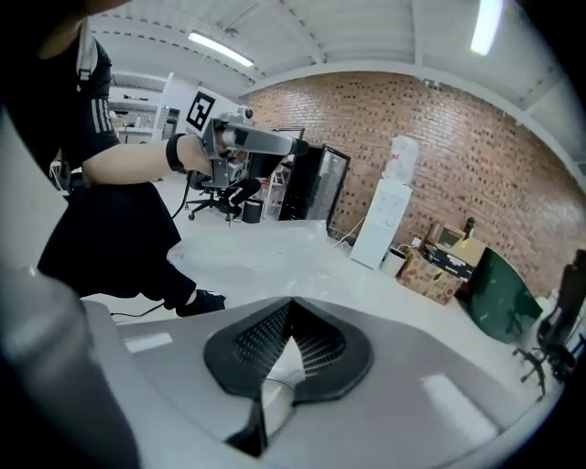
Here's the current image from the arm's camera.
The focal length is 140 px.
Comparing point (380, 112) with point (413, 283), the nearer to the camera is point (413, 283).
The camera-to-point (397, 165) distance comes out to 101 centimetres.
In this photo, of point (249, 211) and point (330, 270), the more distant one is point (249, 211).
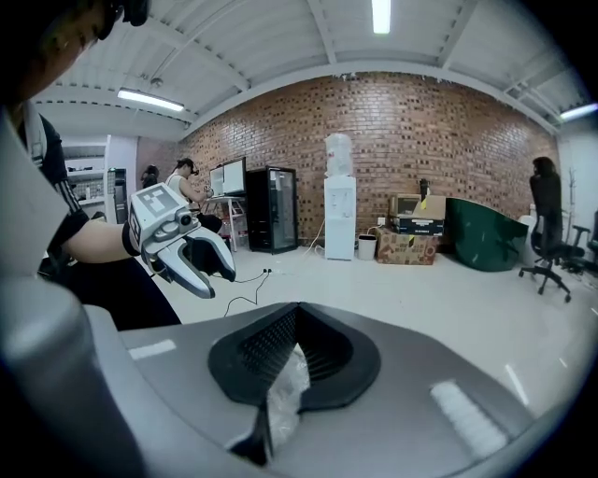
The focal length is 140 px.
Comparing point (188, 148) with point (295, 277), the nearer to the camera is point (295, 277).
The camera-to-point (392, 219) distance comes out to 140 centimetres.
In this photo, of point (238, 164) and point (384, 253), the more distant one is point (238, 164).
